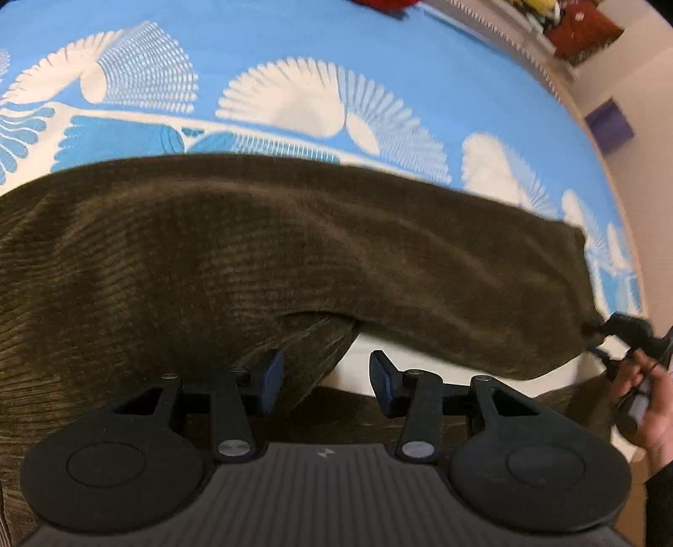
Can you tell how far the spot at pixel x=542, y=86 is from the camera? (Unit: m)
0.75m, roughly.

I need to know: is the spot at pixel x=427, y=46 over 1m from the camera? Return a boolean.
False

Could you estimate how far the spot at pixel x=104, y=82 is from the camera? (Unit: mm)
I'd say 207mm.

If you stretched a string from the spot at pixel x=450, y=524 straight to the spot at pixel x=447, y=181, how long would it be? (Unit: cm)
Around 35cm, point to point.

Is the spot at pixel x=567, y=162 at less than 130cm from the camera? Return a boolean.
True

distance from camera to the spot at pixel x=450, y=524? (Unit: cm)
Roughly 4cm.

